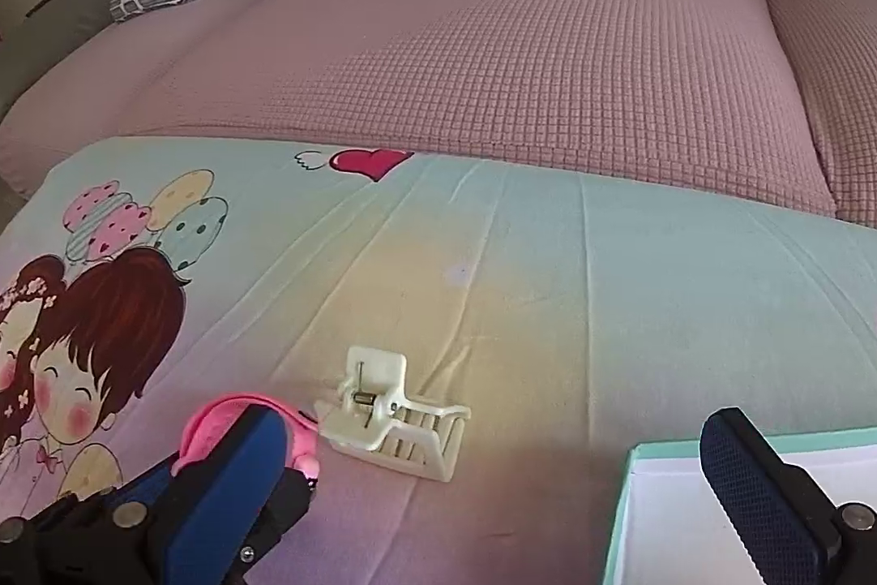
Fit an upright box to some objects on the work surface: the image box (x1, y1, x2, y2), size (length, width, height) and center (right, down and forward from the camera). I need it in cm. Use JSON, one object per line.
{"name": "white plastic clip", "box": [315, 346, 471, 482], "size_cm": [4.1, 3.6, 4.1], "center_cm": [-1.4, 4.9, 17.4]}

